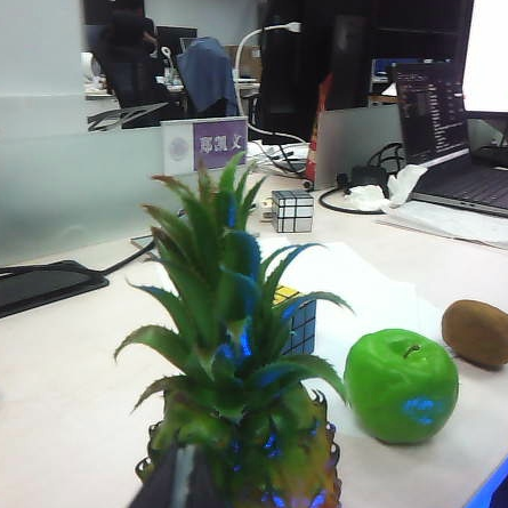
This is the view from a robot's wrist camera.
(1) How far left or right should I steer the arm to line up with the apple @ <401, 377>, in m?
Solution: 0.121 to the right
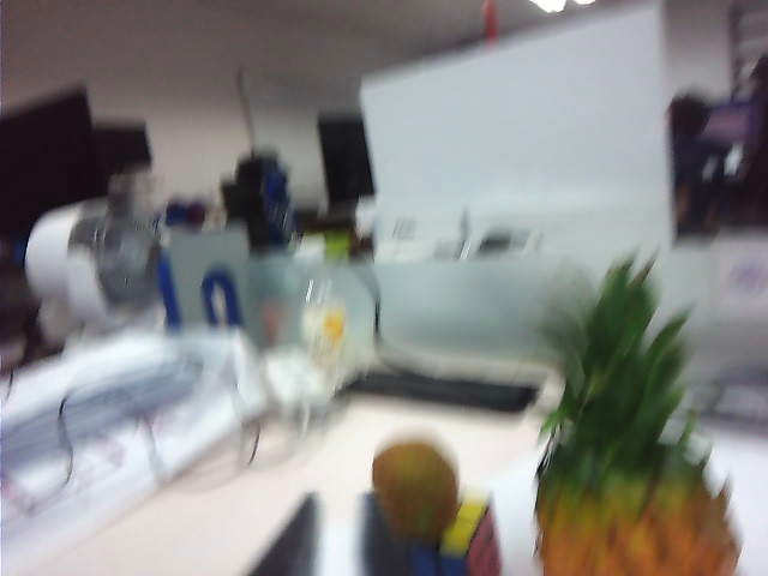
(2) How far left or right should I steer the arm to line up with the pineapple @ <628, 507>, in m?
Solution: 0.119 to the right
